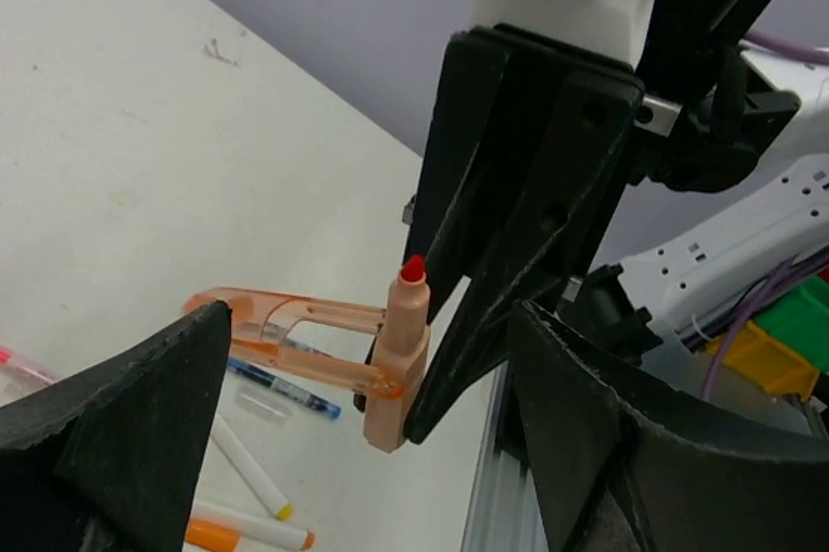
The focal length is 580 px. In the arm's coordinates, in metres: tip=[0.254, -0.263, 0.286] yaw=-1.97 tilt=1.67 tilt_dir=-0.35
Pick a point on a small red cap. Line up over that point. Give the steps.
Small red cap: at (415, 270)
Where the gripper would land: (319, 374)
Offset right in the image ≈ 0.008 m
Offset up in the image ≈ 0.010 m
Image right, in the arm's axes = (cos(yaw), sin(yaw)) = (cos(-1.97), sin(-1.97)) = (-0.389, -0.921)
Image up, in the arm's axes = (-sin(yaw), cos(yaw)) = (0.921, -0.389)
Move = offset right × image right + offset up × image up = 0.008 × (-0.389, -0.921) + 0.010 × (0.921, -0.389) = (0.006, -0.011) m
New position = tip + move = (0.254, -0.263) + (0.006, -0.011) = (0.260, -0.274) m
Length of the move = √(0.006² + (-0.011)²) = 0.013 m
Lined up to begin with (within 0.02 m)? 0.013 < 0.02, so yes
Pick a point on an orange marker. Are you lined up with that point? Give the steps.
Orange marker: at (401, 348)
Where the gripper would land: (319, 374)
Offset right in the image ≈ 0.016 m
Offset up in the image ≈ 0.001 m
Image right, in the arm's axes = (cos(yaw), sin(yaw)) = (cos(-1.97), sin(-1.97)) = (-0.389, -0.921)
Image up, in the arm's axes = (-sin(yaw), cos(yaw)) = (0.921, -0.389)
Move = offset right × image right + offset up × image up = 0.016 × (-0.389, -0.921) + 0.001 × (0.921, -0.389) = (-0.005, -0.015) m
New position = tip + move = (0.254, -0.263) + (-0.005, -0.015) = (0.249, -0.278) m
Length of the move = √((-0.005)² + (-0.015)²) = 0.016 m
Lined up (within 0.02 m)? 0.016 < 0.02, so yes
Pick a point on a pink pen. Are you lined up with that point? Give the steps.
Pink pen: at (0, 355)
Where the gripper would land: (319, 374)
Offset right in the image ≈ -0.114 m
Offset up in the image ≈ 0.106 m
Image right, in the arm's axes = (cos(yaw), sin(yaw)) = (cos(-1.97), sin(-1.97)) = (-0.389, -0.921)
Image up, in the arm's axes = (-sin(yaw), cos(yaw)) = (0.921, -0.389)
Move = offset right × image right + offset up × image up = -0.114 × (-0.389, -0.921) + 0.106 × (0.921, -0.389) = (0.142, 0.064) m
New position = tip + move = (0.254, -0.263) + (0.142, 0.064) = (0.396, -0.199) m
Length of the move = √(0.142² + 0.064²) = 0.156 m
Lined up (within 0.02 m)? 0.156 ≥ 0.02, so no
